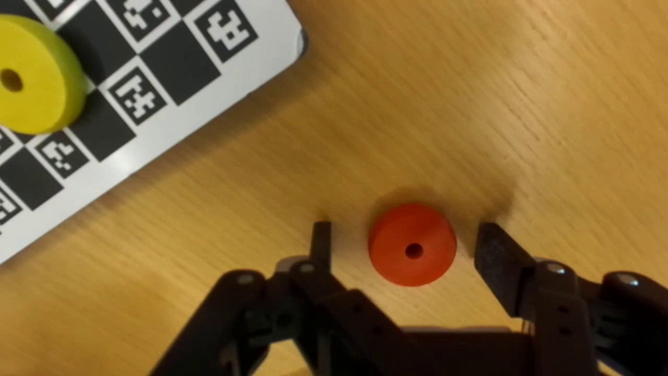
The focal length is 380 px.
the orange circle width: 3.6 cm
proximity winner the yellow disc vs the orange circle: the yellow disc
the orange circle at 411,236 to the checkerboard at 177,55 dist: 10.9 cm
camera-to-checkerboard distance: 12.5 cm
